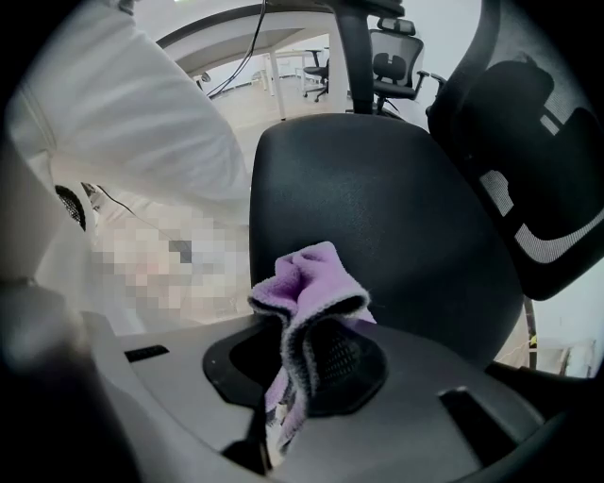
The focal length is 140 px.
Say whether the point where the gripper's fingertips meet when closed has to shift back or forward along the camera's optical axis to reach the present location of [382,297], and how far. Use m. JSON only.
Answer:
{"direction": "forward", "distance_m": 0.021}

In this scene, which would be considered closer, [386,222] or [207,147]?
[386,222]

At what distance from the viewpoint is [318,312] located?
78mm

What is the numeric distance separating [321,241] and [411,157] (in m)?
0.234

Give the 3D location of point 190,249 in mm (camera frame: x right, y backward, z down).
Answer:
(-597, -652, 52)

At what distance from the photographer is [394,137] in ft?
0.715

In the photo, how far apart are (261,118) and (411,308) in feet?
6.520

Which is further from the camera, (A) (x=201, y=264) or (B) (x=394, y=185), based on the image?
(A) (x=201, y=264)

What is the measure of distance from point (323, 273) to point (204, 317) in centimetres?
68.0

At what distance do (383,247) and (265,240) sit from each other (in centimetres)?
13.3

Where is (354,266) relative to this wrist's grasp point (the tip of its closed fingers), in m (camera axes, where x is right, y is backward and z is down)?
(0.060, -0.035, -0.026)

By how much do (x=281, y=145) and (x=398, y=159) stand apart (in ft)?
0.651

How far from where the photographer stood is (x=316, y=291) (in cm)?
9.3

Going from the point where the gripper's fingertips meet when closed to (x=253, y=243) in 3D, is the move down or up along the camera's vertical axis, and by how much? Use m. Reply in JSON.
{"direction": "up", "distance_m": 0.048}

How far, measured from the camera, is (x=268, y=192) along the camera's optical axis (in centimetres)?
19.2

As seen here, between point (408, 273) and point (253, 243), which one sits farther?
point (253, 243)

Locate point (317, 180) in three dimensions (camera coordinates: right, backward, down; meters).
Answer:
(0.021, -0.184, -0.079)

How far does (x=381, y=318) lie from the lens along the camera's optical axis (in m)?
0.121

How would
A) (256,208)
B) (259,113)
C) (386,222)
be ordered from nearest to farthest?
(386,222)
(256,208)
(259,113)

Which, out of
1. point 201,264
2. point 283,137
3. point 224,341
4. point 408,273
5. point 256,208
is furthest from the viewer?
point 201,264

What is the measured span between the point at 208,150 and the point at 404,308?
0.428 m

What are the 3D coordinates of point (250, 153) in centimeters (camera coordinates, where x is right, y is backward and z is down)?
(-41.0, -100.5, -68.8)

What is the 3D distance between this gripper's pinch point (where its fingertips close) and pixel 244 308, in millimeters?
521

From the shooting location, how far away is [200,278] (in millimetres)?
587

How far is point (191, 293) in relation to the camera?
1.835ft

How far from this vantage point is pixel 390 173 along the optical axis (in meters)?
0.183

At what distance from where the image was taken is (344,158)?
0.641 feet
